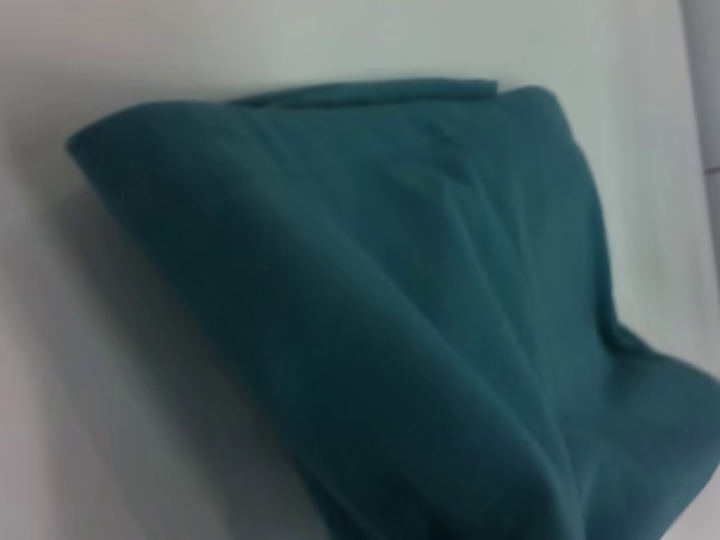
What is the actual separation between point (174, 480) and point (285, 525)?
40mm

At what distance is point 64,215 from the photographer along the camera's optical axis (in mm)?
157

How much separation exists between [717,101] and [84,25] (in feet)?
2.30

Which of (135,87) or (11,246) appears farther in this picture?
(135,87)

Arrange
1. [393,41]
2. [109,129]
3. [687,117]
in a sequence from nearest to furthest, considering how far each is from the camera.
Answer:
1. [109,129]
2. [393,41]
3. [687,117]

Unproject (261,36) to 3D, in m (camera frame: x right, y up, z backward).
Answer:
(-0.029, 0.070, -0.219)

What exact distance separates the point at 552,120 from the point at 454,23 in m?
0.09

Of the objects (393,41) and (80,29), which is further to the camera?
(393,41)

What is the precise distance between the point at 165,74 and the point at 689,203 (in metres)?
0.58

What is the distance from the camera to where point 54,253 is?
0.504 feet

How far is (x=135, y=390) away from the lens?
0.17 m

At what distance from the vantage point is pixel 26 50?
0.16 metres

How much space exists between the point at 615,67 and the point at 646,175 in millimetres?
87

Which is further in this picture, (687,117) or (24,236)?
(687,117)

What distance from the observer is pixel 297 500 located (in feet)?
0.66

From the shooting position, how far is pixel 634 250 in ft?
1.64

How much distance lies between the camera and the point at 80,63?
6.56 inches

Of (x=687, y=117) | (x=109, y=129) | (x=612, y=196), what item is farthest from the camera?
(x=687, y=117)

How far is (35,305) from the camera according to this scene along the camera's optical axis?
0.15 meters

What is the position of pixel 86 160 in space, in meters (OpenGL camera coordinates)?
(-0.062, 0.025, -0.166)

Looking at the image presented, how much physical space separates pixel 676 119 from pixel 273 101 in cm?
54.1

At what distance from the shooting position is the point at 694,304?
62.3cm

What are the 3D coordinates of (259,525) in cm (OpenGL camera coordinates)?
(-2.6, -6.6, -18.9)
